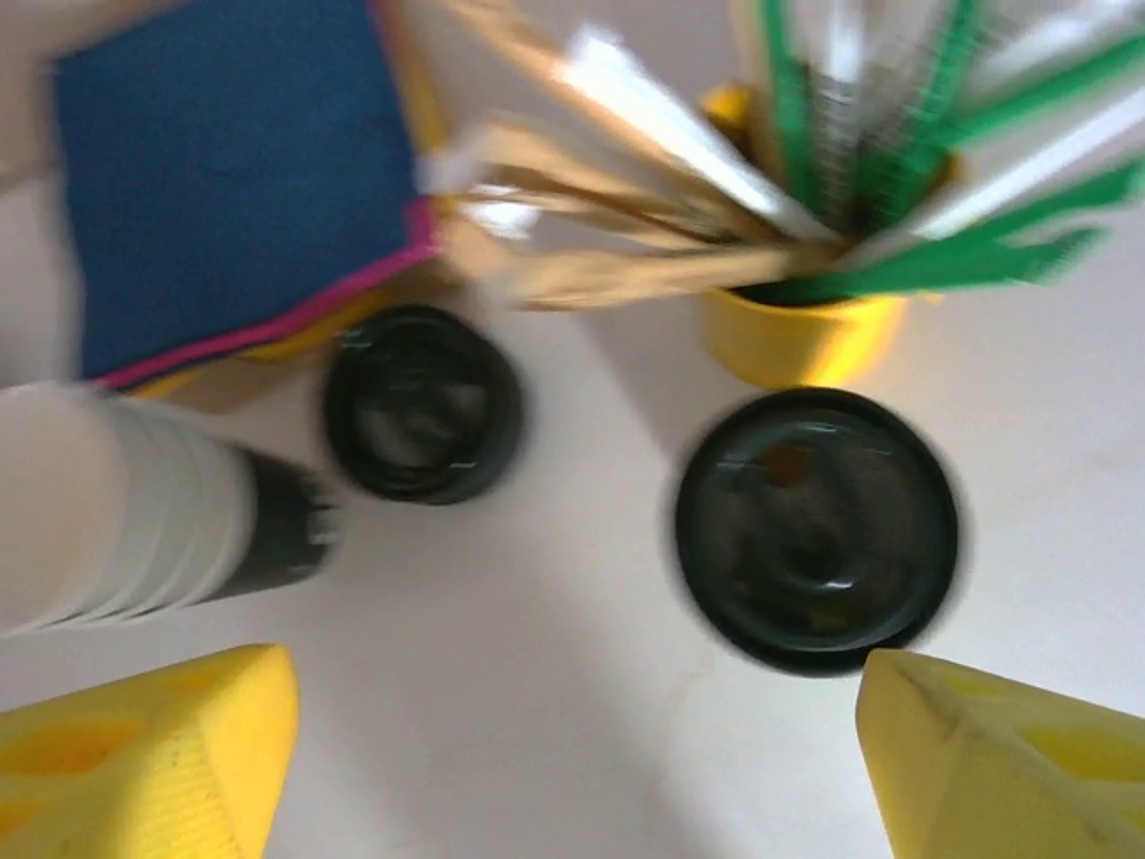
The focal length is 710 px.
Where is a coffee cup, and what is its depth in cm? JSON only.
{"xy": [818, 528], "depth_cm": 20.8}
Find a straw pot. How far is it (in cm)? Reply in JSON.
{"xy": [800, 337], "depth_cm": 25.0}
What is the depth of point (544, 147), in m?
0.17
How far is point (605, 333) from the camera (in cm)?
36.5
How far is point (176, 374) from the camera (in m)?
0.35
